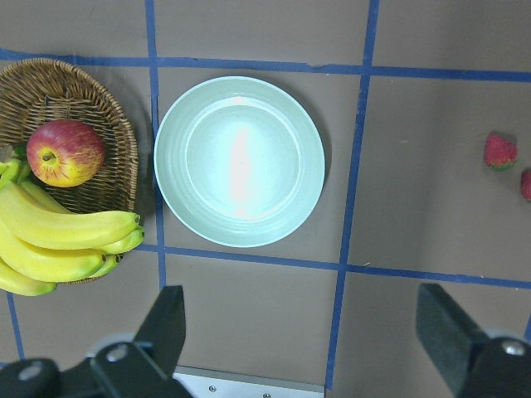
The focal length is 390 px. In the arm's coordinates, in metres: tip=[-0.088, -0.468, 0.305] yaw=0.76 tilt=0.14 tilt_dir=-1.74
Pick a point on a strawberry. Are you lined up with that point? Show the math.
Strawberry: at (500, 152)
Spot straight below the gripper: (317, 159)
Gap right in the picture ≈ 0.188 m
Gap up in the picture ≈ 0.008 m
Picture right, in the arm's axes = (cos(yaw), sin(yaw)) = (cos(0.76), sin(0.76)) = (0.725, 0.689)
Picture up, in the arm's axes = (-sin(yaw), cos(yaw)) = (-0.689, 0.725)
Move = gap right * picture right + gap up * picture up = 0.188 * (0.725, 0.689) + 0.008 * (-0.689, 0.725) = (0.131, 0.135) m
New position = tip + move = (-0.088, -0.468) + (0.131, 0.135) = (0.043, -0.333) m
Distance to move = sqrt(0.131^2 + 0.135^2) = 0.188 m
Lined up (within 0.02 m)? 0.188 >= 0.02, so no
